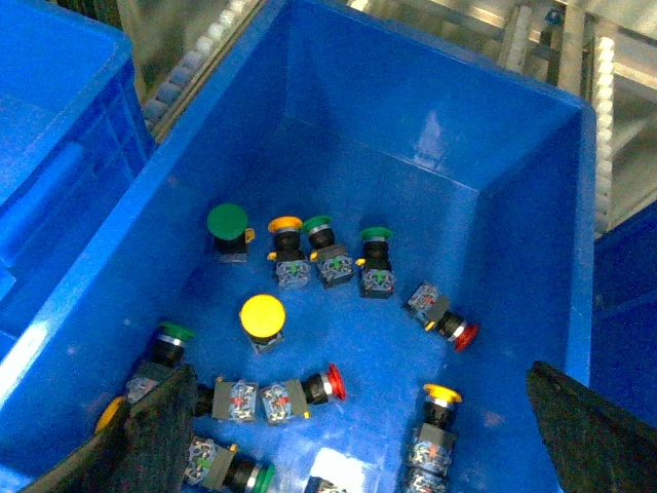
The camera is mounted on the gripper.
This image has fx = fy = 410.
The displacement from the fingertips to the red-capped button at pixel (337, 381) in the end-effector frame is zero centimetres left, twenty-one centimetres down and eighteen centimetres forward.
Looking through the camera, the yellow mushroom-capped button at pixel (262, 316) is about thirty-four centimetres away.
